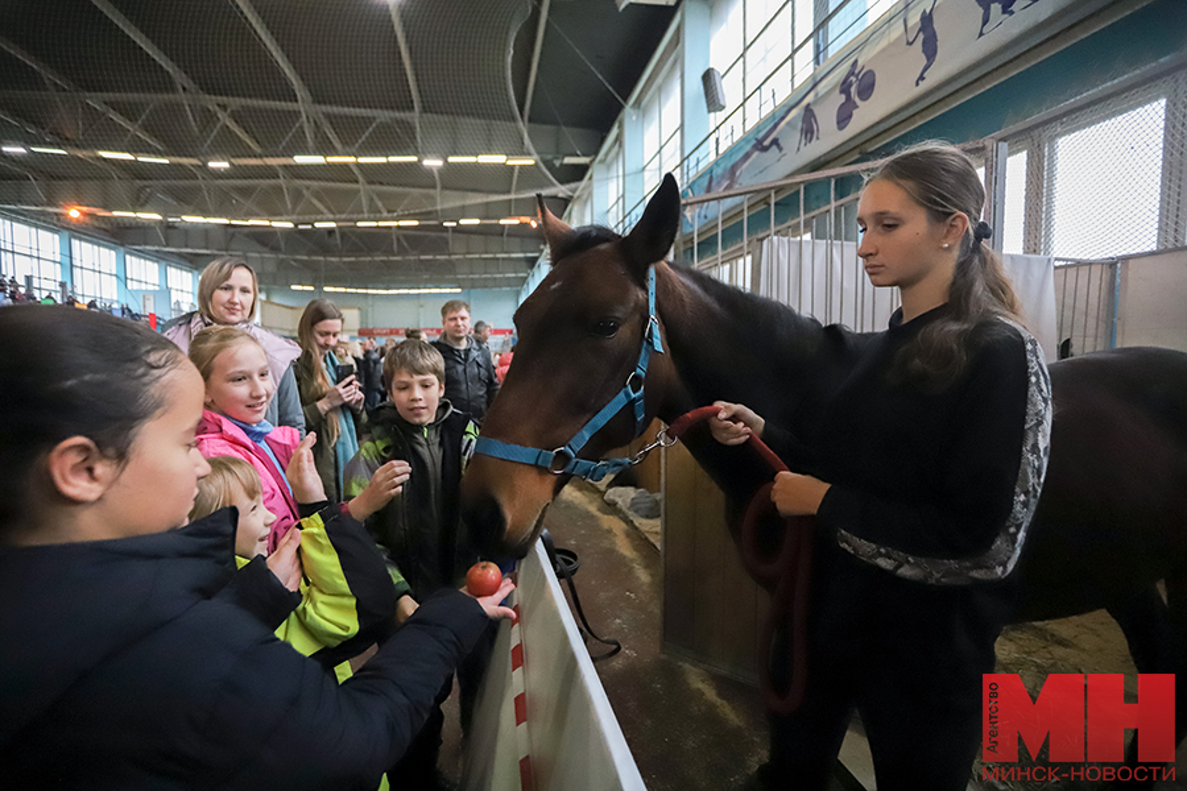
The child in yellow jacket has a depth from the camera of 109.1 cm.
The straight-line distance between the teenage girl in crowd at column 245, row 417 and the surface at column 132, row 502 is 80.6 cm.
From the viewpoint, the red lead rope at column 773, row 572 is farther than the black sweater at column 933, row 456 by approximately 22.6 cm.
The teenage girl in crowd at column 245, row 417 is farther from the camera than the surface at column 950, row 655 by 46.4 cm.
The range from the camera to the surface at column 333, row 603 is 108.4 cm.
